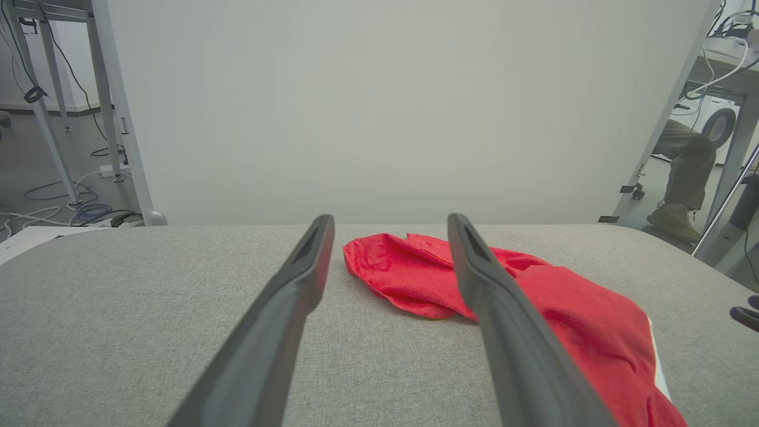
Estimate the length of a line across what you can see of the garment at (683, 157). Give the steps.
True size ≈ 38.5 cm
Edge pixels: (670, 203), (691, 131)
Apparent size = √((691 − 670)² + (203 − 131)²) = 75 px
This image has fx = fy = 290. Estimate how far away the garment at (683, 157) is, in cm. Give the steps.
Distance from the camera = focal length × true size ÷ apparent size = 290 × 38.5 ÷ 75 = 148.9 cm
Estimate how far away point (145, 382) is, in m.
0.208
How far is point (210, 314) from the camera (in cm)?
27.0
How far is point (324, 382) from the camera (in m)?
0.223
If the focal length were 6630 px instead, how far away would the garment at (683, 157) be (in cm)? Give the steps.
Distance from the camera = focal length × true size ÷ apparent size = 6630 × 38.5 ÷ 75 = 3403.4 cm
